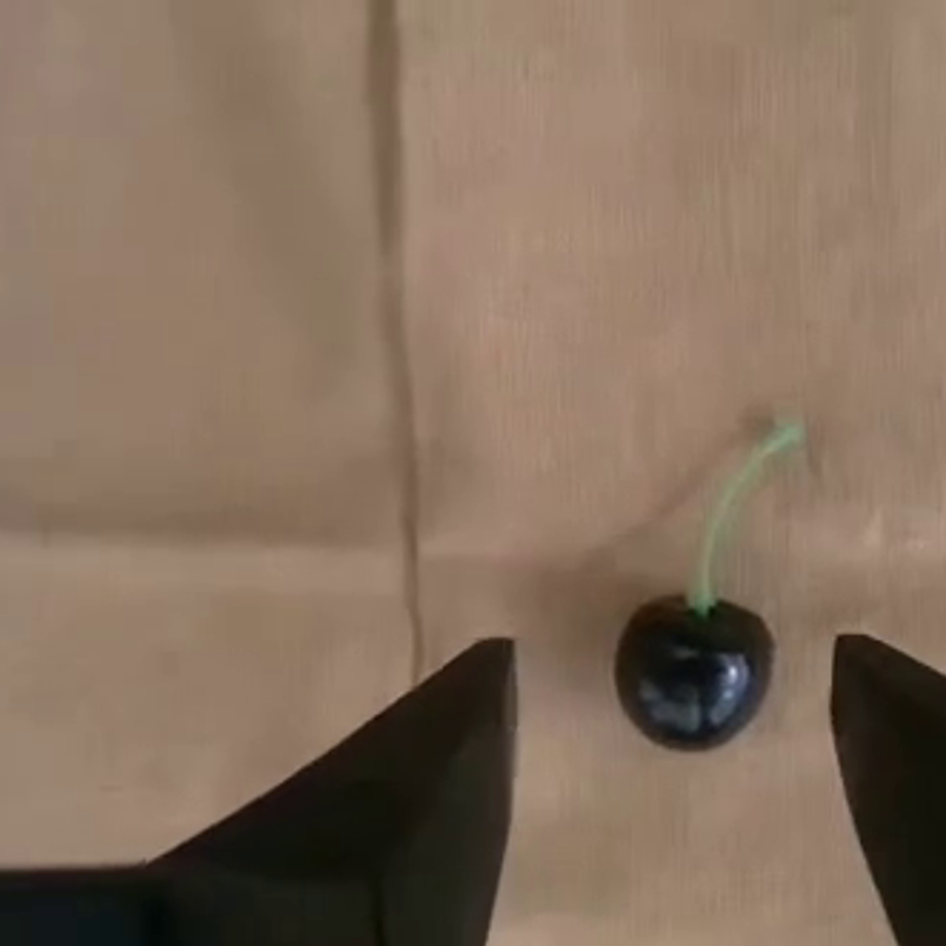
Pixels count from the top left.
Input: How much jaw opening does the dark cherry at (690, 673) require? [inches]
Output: About 0.9 inches.
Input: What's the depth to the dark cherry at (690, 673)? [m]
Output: About 0.145 meters.
